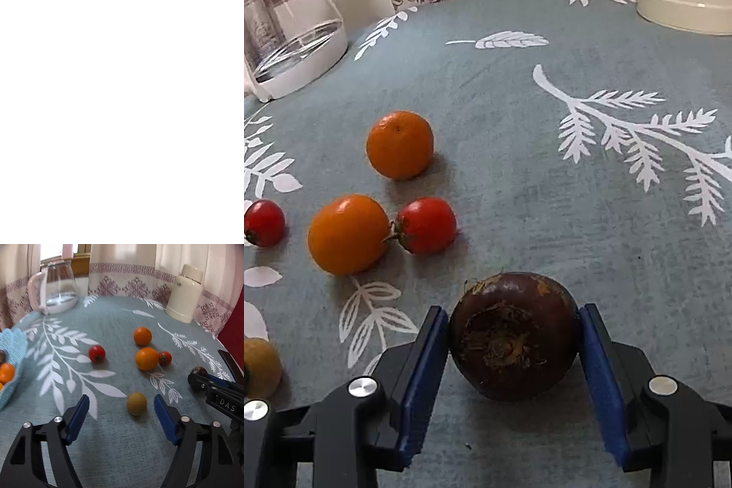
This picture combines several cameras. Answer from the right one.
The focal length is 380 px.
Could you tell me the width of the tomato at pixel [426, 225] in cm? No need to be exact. I'd say 3 cm.
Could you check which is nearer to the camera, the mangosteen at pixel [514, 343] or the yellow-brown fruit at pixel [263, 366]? Going with the mangosteen.
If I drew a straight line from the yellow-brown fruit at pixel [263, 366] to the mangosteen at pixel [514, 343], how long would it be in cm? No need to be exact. approx 12 cm
